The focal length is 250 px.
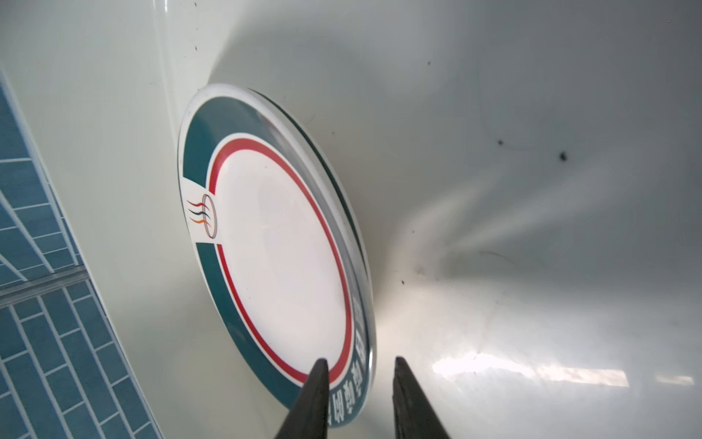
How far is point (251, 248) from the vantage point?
164 millimetres

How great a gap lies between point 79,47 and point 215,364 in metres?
0.217

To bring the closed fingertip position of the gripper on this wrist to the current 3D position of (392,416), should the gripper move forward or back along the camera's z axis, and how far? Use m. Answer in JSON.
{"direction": "forward", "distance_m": 0.053}

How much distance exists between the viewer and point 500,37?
0.226 feet

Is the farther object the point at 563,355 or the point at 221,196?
the point at 221,196

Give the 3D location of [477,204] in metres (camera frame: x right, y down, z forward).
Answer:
(0.043, -0.007, 0.086)

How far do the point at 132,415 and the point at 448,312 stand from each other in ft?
2.976

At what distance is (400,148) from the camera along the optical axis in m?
0.095

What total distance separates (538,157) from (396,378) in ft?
0.260

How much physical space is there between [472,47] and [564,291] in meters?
0.075

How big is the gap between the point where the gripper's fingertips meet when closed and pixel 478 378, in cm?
5.5

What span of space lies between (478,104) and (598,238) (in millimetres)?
49

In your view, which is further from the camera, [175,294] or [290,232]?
[175,294]

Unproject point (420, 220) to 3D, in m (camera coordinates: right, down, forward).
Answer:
(0.027, -0.002, 0.100)

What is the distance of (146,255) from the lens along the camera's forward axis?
20.4 cm

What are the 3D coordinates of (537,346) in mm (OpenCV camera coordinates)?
(65, 39, 86)

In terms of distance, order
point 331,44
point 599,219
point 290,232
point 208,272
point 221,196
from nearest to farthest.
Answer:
point 599,219
point 331,44
point 290,232
point 221,196
point 208,272

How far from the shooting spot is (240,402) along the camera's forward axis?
191 millimetres

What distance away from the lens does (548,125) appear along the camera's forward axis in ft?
0.224

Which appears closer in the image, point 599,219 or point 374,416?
point 599,219

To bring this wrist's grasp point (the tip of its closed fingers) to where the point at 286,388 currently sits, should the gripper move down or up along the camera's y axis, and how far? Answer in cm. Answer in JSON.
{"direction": "down", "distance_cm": 5.1}

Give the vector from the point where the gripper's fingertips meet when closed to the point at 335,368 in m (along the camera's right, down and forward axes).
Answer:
(-0.010, 0.017, 0.031)

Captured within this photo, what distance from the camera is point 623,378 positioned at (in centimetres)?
7.3

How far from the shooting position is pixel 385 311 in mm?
127

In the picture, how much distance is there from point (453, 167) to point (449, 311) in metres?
0.057

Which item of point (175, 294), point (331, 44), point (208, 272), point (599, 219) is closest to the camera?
point (599, 219)

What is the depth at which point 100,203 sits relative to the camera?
175mm
